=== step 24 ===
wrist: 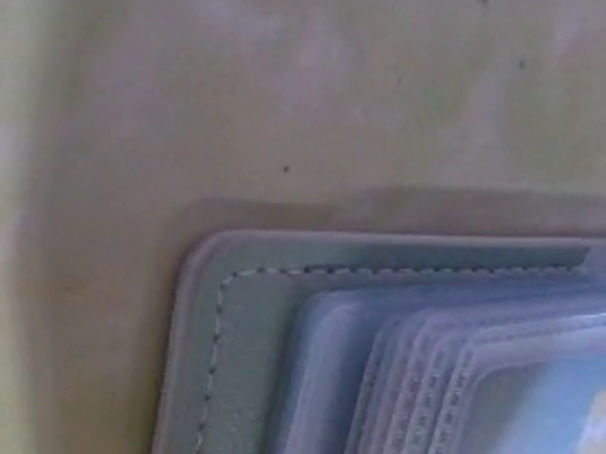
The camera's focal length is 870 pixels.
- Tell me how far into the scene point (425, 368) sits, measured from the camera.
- It's roughly 8.9 cm from the lens.
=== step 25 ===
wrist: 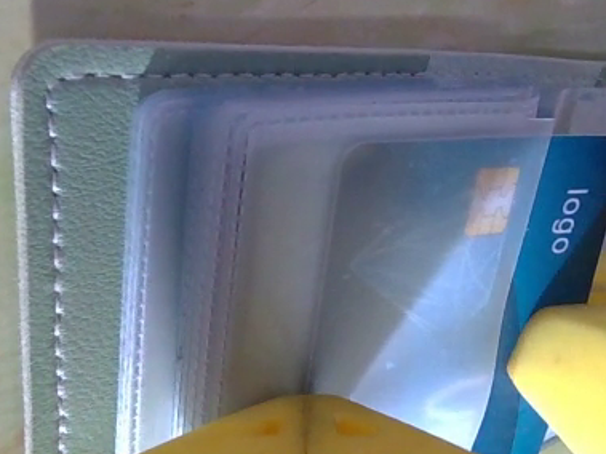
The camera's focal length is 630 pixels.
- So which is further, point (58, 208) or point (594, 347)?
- Point (594, 347), by depth.
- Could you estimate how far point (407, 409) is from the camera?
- It's 11.1 cm away.
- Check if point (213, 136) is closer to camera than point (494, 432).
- Yes.
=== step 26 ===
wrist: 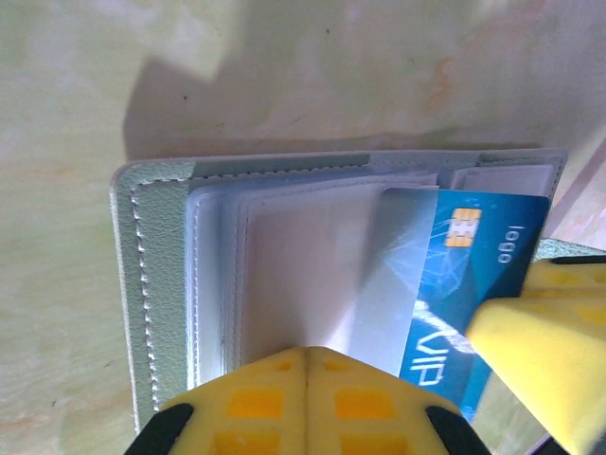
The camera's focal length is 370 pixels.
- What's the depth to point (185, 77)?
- The camera is 6.5 cm from point (185, 77).
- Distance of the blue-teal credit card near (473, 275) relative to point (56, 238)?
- My estimate is 10.3 cm.
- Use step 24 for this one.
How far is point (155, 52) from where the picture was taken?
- That's 7.2 cm.
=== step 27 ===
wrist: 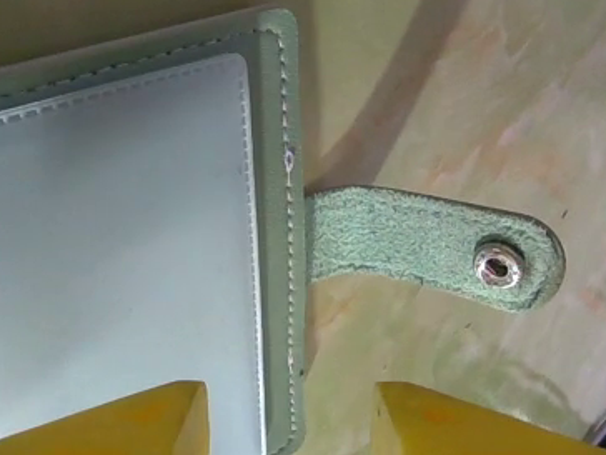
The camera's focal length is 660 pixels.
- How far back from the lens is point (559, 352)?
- I'd say 30.5 cm.
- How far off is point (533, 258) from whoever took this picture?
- 12.7 cm.
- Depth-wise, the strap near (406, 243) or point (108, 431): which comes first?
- It looks like point (108, 431) is nearer.
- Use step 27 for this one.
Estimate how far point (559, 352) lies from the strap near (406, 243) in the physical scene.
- Approximately 19.7 cm.
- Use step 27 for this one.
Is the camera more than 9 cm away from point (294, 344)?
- Yes.
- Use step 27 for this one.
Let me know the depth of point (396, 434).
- Looks like 7.9 cm.
